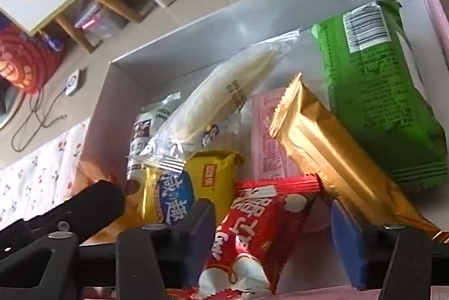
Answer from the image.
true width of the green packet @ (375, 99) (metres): 0.042
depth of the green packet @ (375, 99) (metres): 0.185
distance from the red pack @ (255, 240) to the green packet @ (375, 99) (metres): 0.080
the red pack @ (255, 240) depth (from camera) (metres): 0.164
